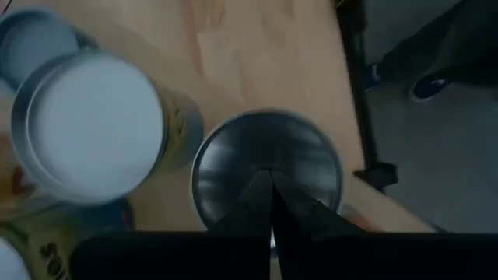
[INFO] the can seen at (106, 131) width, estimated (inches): 3
